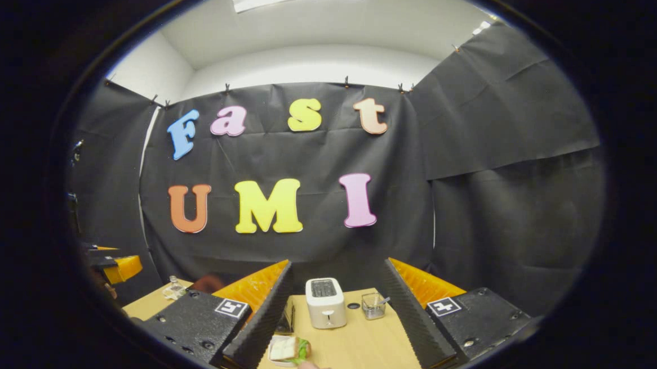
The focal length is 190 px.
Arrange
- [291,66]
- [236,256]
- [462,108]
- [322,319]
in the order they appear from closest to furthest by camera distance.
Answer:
1. [322,319]
2. [462,108]
3. [236,256]
4. [291,66]

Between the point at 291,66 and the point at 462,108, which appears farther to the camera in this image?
the point at 291,66

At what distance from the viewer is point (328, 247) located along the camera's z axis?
86.9 centimetres

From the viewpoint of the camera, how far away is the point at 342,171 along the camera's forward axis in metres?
0.953

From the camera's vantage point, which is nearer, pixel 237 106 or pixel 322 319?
pixel 322 319

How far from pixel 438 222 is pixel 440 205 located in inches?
4.47

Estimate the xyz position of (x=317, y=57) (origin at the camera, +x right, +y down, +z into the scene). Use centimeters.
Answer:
(-9.4, -119.1, 114.3)

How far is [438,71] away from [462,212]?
91.2 centimetres

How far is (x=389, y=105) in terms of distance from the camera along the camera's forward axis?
1043mm

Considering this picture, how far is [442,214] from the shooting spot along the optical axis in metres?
0.833

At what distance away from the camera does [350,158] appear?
96.7 cm

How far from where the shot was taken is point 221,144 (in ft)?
2.953

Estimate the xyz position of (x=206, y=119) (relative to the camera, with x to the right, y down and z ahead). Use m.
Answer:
(-0.765, -0.473, 0.882)

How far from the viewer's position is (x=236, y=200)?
865 millimetres

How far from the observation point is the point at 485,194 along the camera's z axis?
1.835 ft

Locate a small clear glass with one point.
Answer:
(373, 306)

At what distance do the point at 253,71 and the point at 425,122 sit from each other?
1.292 m

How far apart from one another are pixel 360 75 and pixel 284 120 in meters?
0.717
